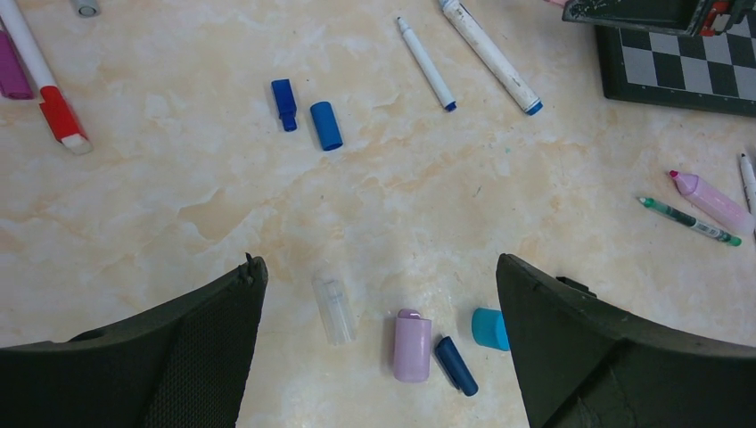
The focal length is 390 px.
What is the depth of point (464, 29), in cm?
31.4
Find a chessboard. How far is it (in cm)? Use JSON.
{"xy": [665, 70], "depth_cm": 35.6}
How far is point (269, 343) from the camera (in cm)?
23.8
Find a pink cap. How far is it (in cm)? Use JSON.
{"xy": [413, 327], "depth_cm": 24.7}
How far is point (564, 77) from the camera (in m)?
0.35
